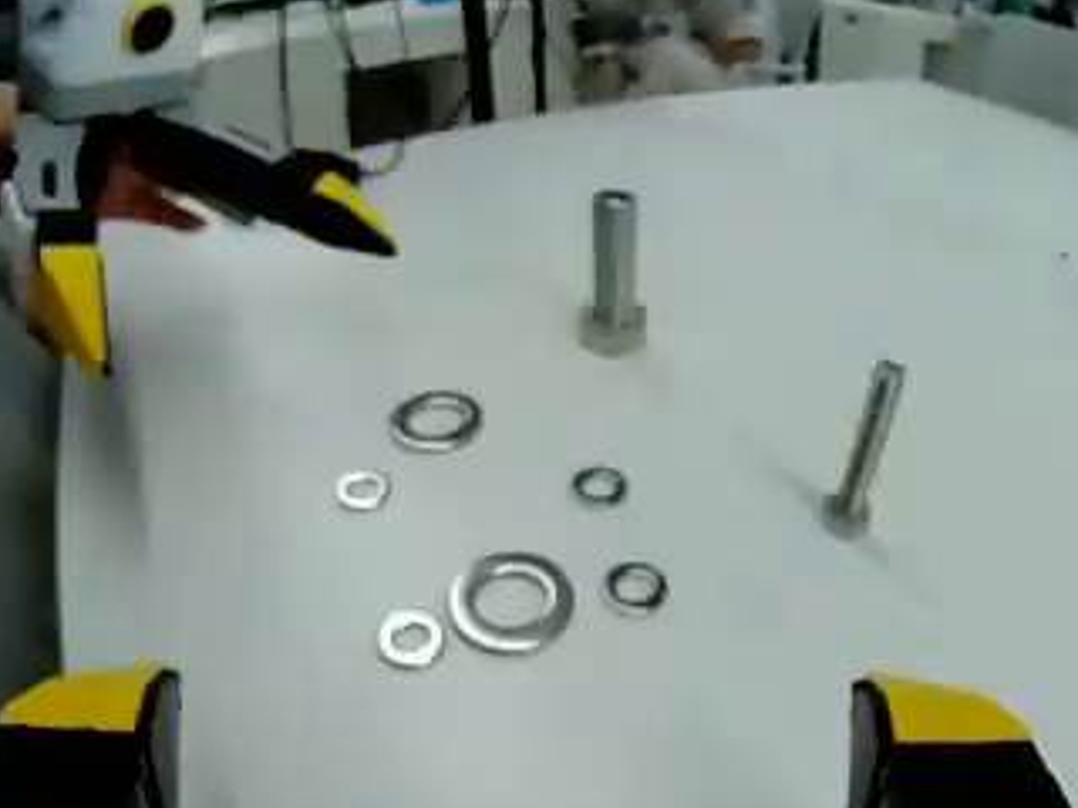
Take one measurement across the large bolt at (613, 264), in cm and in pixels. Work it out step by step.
Physical size ≈ 6.9 cm
Opposite edges: (613, 190), (613, 355)
Size in pixels = 355 - 190 = 165 px
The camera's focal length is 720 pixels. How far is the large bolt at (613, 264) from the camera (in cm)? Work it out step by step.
Depth = focal length × physical size / size in pixels = 720 × 6.9 / 165 = 30.1 cm
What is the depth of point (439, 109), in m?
2.13
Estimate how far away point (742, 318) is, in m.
0.32
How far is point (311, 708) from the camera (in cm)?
16.8
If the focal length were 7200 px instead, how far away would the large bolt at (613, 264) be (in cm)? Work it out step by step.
Depth = focal length × physical size / size in pixels = 7200 × 6.9 / 165 = 301.1 cm
